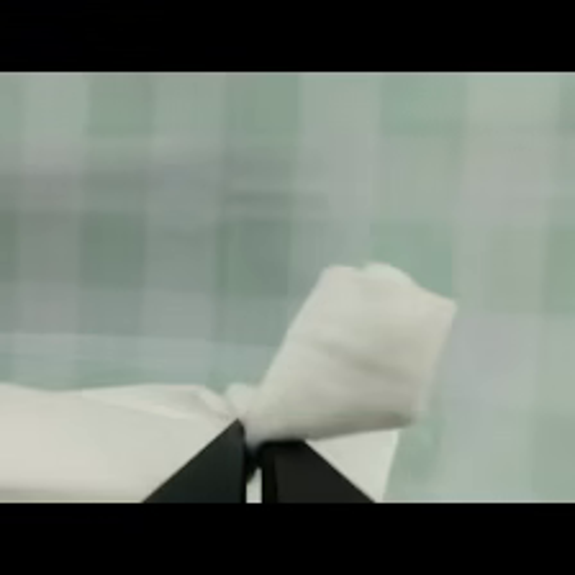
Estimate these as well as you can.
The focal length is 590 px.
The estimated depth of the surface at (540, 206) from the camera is 275 mm.
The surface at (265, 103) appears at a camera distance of 305 mm.
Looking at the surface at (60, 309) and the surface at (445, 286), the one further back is the surface at (60, 309).
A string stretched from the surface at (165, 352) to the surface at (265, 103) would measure 143 mm.
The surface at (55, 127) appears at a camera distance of 338 mm.
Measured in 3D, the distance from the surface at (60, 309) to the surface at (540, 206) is 260 mm.
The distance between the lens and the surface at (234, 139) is 310 mm.
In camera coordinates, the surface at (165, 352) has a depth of 325 mm.
